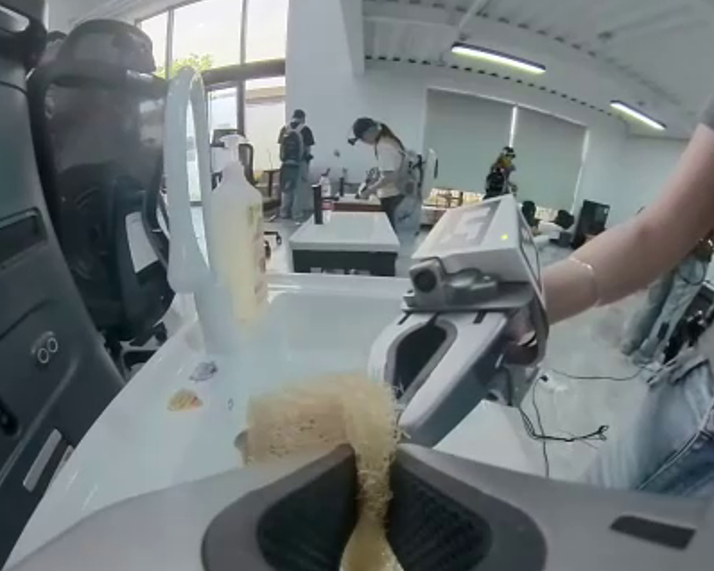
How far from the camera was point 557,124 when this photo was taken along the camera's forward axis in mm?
3866

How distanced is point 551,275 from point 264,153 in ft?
16.287

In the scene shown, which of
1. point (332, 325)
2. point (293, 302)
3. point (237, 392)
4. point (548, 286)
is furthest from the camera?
point (293, 302)

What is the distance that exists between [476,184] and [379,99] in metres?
2.154

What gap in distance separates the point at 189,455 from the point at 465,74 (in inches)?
215.94

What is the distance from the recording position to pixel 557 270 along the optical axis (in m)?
0.236

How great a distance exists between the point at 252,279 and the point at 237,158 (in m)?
0.202

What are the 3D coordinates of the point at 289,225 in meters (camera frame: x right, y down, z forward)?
(-0.881, -0.799, 3.502)

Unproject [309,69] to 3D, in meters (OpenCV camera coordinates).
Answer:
(-0.749, -3.417, 3.685)

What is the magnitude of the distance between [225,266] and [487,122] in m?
5.204

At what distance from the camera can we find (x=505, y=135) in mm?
4115

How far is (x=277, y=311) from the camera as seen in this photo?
20.21 inches

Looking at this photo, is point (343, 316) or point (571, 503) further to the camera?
point (343, 316)

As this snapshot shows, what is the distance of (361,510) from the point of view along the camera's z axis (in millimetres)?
88

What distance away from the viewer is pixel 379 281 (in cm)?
62.1

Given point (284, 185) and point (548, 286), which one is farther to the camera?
point (284, 185)

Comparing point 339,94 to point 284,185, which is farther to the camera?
point 339,94

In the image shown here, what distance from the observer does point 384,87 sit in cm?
386.0

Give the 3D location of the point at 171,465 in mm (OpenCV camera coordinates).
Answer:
(-193, 180, 209)

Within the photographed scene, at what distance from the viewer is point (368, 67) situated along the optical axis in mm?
3739

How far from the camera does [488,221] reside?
18.3cm

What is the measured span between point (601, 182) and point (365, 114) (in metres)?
4.661

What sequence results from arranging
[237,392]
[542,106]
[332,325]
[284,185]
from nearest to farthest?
[237,392] → [332,325] → [284,185] → [542,106]
